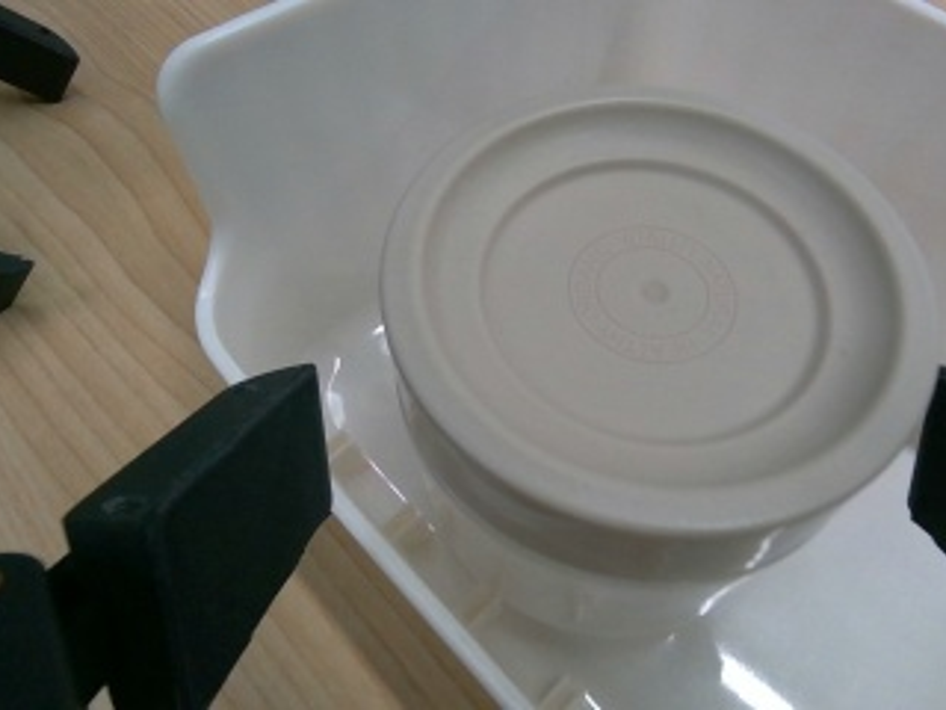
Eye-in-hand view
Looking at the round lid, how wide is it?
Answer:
7cm
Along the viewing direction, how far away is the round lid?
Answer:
9cm
